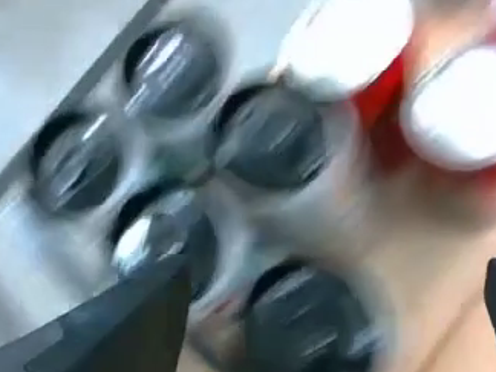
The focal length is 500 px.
(1) If the gripper moves 8 cm in the direction it points, is it still short of the dark lid at column 77, row 150, or not?
Solution: yep
(2) How far should you strafe to line up with the dark lid at column 77, row 150? Answer in centimetres. Round it.
Solution: Maybe 11 cm to the left.
